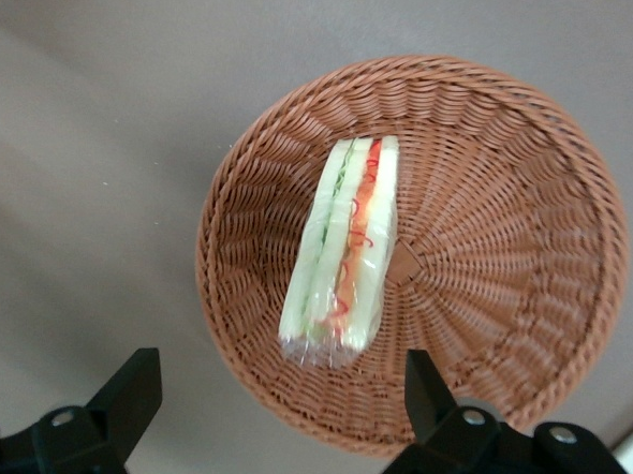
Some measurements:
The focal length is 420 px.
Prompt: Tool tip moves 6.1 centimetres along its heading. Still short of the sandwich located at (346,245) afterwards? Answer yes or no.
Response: yes

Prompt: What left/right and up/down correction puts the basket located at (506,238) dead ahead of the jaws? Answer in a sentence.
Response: Shift 15.7 centimetres right and 1.4 centimetres up.

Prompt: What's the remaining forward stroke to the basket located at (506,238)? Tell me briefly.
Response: Close to 15.6 centimetres.

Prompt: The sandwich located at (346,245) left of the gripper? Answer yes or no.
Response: no

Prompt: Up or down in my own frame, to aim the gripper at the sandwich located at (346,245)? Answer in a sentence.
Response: It's up.

